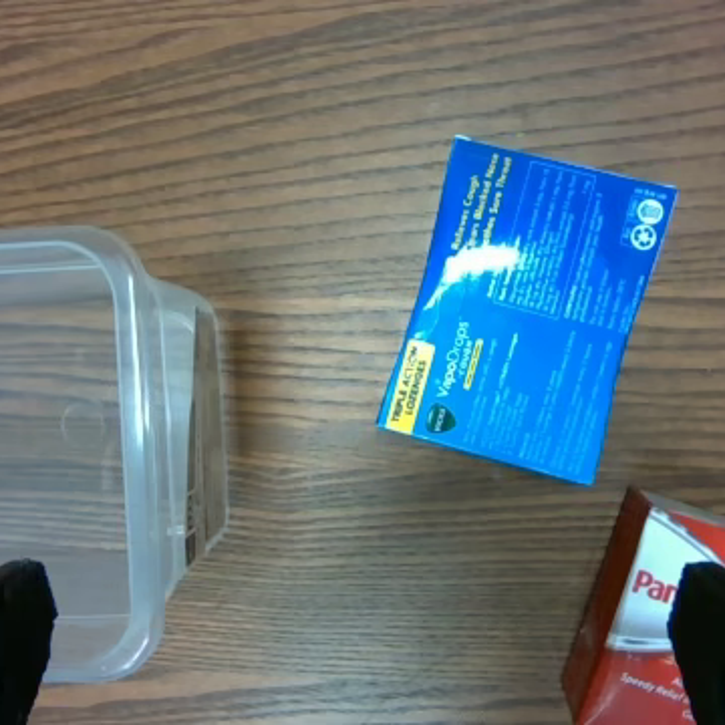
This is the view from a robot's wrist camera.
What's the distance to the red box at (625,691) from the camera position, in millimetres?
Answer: roughly 231 millimetres
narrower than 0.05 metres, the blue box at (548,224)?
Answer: no
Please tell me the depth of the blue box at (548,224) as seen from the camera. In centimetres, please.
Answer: roughly 23.5 centimetres
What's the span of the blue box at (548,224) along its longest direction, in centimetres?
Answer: roughly 11.0 centimetres
